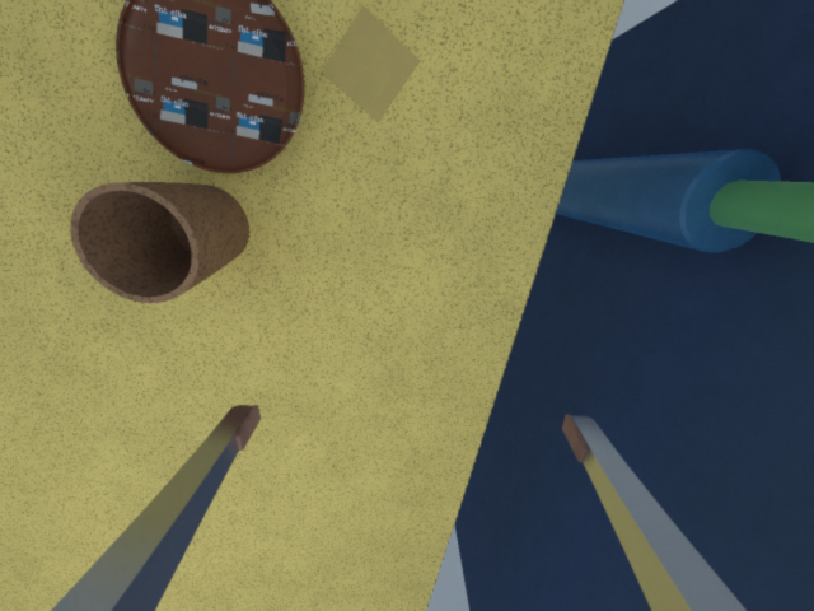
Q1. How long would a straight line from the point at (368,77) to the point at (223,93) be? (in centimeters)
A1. 12 cm

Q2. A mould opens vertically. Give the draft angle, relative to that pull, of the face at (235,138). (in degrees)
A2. 90 degrees

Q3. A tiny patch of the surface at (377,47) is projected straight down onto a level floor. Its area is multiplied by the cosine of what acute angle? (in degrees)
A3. 0 degrees

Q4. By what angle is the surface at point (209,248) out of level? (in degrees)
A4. 89 degrees

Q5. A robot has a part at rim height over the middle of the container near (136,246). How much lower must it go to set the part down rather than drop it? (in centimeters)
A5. 9 cm

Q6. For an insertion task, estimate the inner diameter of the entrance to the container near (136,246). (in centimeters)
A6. 7 cm

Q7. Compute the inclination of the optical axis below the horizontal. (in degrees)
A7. 69 degrees

